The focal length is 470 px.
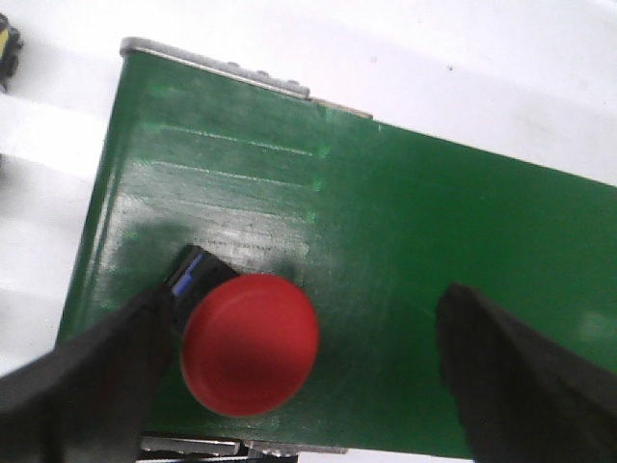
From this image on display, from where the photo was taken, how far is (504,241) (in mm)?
240

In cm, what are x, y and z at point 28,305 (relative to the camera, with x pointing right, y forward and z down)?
(-14.1, 24.0, 4.8)

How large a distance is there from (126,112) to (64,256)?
9.7cm

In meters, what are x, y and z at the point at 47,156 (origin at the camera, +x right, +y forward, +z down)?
(-0.135, 0.246, -0.028)

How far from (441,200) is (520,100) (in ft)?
0.471

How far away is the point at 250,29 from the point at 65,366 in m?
0.239

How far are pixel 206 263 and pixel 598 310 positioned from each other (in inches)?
8.14

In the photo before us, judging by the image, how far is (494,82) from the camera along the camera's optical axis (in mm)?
322

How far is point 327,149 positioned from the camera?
21.6 centimetres

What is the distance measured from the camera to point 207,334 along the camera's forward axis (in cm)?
15.2

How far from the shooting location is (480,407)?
98 millimetres

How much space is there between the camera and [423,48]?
309mm

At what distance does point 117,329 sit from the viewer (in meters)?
0.091

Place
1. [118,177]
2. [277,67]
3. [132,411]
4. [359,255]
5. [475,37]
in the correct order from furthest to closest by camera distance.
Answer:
[475,37] → [277,67] → [359,255] → [118,177] → [132,411]

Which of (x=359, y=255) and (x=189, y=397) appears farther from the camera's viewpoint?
(x=359, y=255)

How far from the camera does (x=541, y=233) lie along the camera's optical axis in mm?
246

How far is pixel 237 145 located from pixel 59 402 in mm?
146

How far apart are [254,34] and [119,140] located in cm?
12.1

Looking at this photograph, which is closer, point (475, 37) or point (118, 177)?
point (118, 177)

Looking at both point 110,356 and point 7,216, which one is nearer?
point 110,356

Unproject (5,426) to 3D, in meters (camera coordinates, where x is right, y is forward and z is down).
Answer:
(-0.039, 0.060, 0.028)

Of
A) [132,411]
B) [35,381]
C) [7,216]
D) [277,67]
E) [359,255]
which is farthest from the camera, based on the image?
[277,67]

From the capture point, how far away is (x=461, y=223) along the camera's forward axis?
9.20 inches
